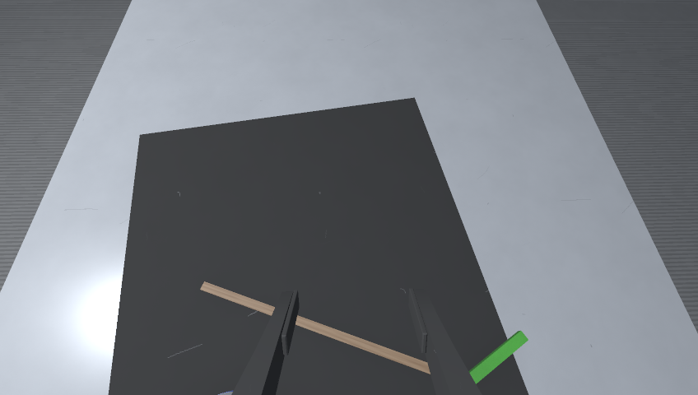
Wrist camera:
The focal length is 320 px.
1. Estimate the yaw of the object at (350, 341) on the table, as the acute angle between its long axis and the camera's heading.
74 degrees
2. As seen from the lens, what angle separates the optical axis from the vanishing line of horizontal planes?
63 degrees
